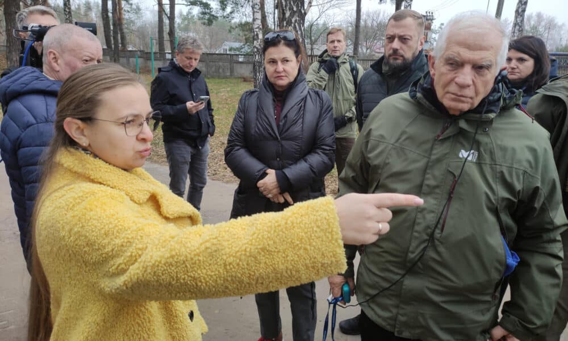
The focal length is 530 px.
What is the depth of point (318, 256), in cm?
92.9
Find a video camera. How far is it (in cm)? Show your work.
Pixel: (37, 37)
Opposite edges: (20, 50), (94, 23)
Apparent size = sqrt((94 - 20)^2 + (50 - 23)^2) = 79 px
True size: about 29.8 cm
Distance from the camera = focal length * true size / apparent size = 530 * 29.8 / 79 = 199.9 cm
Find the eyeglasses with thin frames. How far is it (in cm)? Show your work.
Pixel: (136, 123)
Opposite edges: (87, 119), (159, 121)
Apparent size = sqrt((159 - 87)^2 + (121 - 119)^2) = 72 px
True size: about 15.3 cm
Distance from the camera = focal length * true size / apparent size = 530 * 15.3 / 72 = 112.6 cm
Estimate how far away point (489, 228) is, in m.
1.331
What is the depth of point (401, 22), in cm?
235.0
